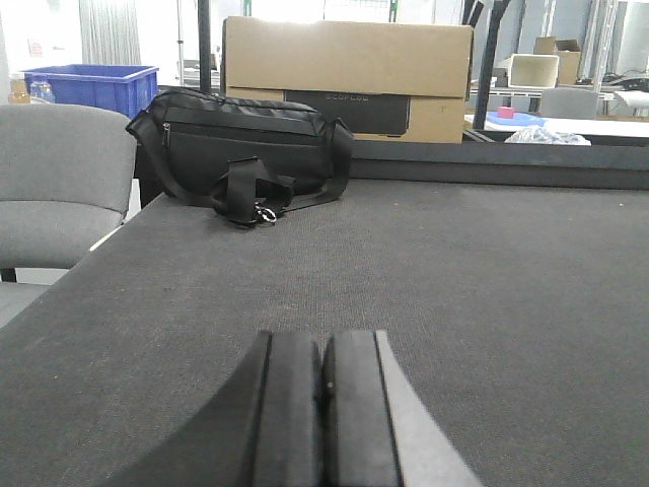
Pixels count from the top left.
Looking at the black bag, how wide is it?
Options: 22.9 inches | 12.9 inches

12.9 inches

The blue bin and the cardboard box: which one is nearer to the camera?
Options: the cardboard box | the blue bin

the cardboard box

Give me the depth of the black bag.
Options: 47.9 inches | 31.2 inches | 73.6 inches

31.2 inches

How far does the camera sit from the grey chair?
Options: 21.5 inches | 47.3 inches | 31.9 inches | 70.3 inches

47.3 inches

